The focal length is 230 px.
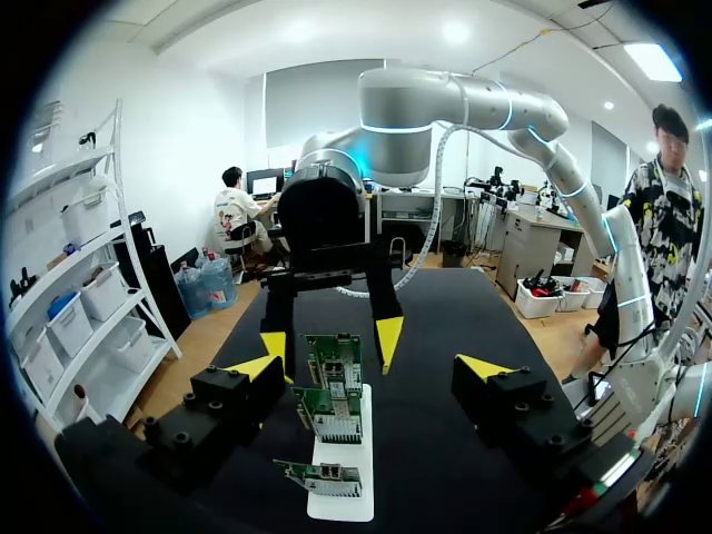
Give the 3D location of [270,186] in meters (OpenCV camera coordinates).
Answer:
(-1.257, -1.122, 2.736)

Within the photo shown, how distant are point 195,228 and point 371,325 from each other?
8.282ft

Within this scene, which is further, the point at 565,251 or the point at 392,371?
the point at 565,251

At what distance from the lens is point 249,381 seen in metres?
0.07

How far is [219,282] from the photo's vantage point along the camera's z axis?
1.70 meters

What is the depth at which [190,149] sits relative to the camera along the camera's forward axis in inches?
68.03

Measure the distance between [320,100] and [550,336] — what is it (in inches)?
138.60

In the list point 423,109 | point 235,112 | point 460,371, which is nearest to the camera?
point 460,371

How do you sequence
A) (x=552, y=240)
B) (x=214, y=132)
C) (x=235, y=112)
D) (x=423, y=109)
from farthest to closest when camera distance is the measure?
(x=235, y=112)
(x=214, y=132)
(x=552, y=240)
(x=423, y=109)

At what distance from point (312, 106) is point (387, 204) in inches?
66.16

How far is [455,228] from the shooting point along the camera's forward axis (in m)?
2.78

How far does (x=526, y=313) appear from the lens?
5.107ft

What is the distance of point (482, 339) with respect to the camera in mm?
438

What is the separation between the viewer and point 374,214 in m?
2.72

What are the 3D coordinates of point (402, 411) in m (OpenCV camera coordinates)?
(0.054, 0.213, 0.312)

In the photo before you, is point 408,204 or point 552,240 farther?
point 408,204

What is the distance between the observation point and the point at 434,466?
0.22m

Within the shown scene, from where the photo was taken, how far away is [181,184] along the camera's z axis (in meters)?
1.73

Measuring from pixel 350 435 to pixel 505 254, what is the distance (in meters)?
2.17

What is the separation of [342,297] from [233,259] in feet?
7.37

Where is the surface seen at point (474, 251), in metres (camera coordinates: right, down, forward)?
(1.327, -0.250, 2.680)

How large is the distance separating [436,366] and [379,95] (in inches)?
16.92
